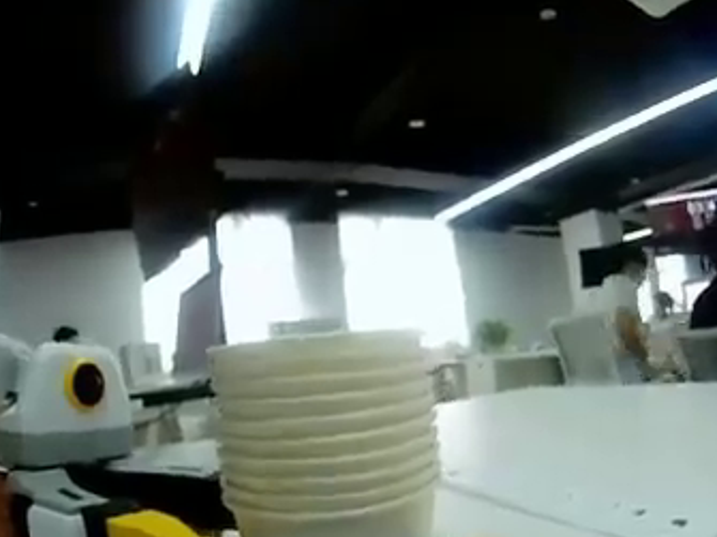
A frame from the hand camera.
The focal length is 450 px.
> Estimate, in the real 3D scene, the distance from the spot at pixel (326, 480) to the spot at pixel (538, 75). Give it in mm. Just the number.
3708
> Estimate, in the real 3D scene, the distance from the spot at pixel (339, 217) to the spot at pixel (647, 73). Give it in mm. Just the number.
4003
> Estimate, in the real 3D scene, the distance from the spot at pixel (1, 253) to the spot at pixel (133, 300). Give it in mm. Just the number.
1784
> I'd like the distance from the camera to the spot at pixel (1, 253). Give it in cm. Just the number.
399.5
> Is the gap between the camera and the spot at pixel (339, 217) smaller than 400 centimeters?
no
